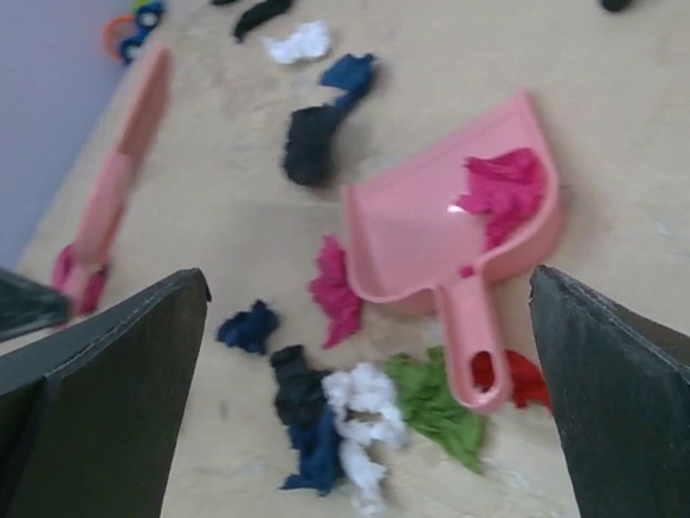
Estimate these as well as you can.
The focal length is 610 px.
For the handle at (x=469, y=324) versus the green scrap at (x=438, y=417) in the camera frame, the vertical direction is up.
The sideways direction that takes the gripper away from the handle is left.
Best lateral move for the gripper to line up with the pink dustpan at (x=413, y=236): right.
